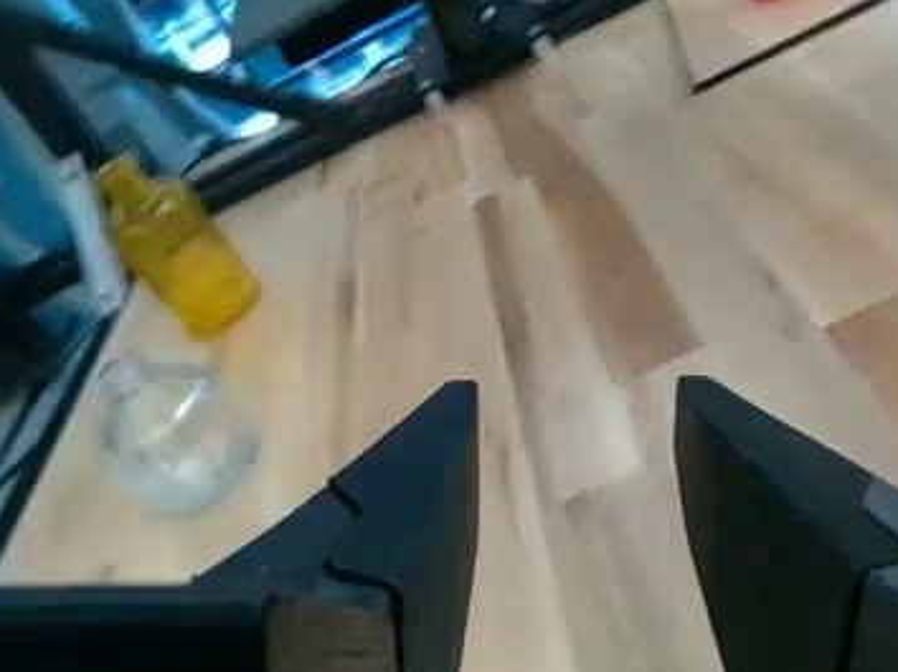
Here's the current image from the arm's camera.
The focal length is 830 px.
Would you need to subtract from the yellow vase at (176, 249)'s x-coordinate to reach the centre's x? no
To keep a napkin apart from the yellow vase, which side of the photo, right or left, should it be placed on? right
